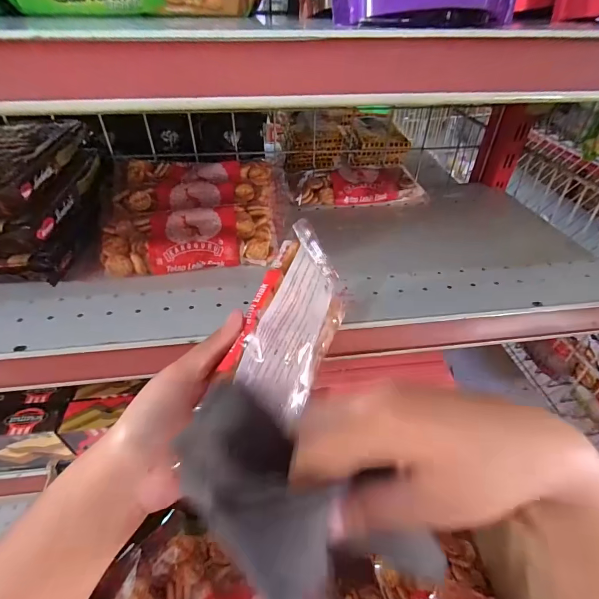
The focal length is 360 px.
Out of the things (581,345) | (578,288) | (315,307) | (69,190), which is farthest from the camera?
(581,345)

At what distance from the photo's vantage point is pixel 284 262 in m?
0.269

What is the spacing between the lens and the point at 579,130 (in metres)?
0.450

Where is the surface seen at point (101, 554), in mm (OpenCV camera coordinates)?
(-109, 141, 194)

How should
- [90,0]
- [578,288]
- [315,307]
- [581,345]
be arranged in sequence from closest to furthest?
1. [315,307]
2. [90,0]
3. [578,288]
4. [581,345]

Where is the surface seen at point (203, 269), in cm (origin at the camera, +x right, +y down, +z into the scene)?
(-9.9, -3.1, 37.0)

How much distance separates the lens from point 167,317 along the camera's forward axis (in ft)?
1.057

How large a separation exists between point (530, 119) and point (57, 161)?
0.588m

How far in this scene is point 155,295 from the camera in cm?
34.2

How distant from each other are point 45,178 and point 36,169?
0.011 m

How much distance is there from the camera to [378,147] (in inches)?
26.97

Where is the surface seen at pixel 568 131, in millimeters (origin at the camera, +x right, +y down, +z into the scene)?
(343, -214, 464)

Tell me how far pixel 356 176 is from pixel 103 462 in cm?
46.0

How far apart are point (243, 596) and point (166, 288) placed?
0.270m

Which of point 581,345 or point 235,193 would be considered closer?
point 235,193

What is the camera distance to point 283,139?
0.685 m

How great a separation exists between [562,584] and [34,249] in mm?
479

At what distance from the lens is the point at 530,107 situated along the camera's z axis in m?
0.482

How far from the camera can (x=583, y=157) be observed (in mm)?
448

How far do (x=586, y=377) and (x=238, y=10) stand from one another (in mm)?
591

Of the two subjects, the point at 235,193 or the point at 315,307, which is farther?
the point at 235,193

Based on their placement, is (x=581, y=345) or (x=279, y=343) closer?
(x=279, y=343)

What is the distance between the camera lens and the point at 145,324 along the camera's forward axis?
0.316 m
